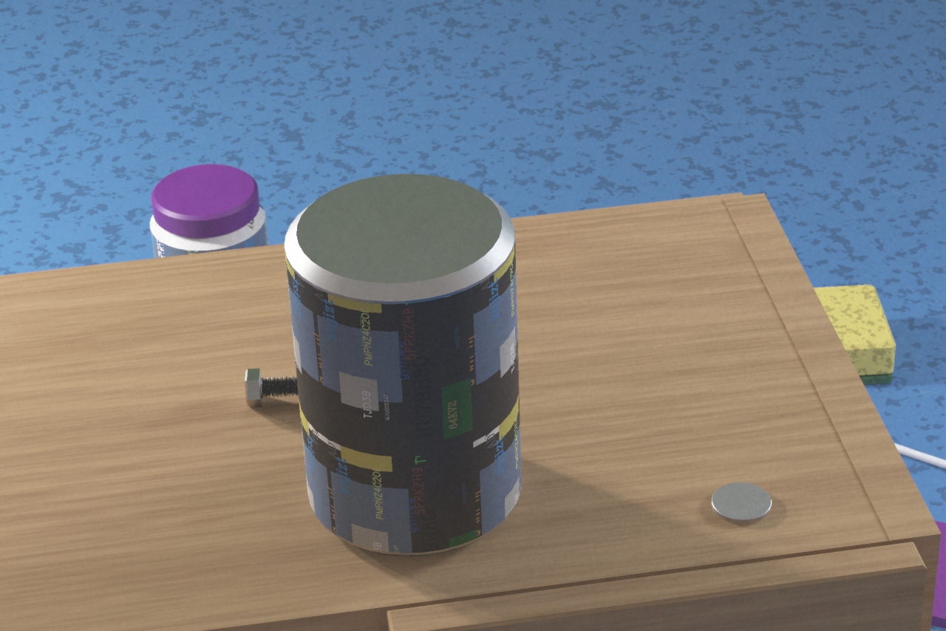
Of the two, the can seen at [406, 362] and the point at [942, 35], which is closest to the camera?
the can seen at [406, 362]
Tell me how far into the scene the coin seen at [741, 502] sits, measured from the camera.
approximately 30.1 in
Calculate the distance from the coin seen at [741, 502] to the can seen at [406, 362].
approximately 5.5 in
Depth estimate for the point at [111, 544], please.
approximately 29.9 in
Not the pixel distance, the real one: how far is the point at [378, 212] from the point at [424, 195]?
approximately 0.7 in
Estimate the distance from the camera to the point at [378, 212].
approximately 28.4 in
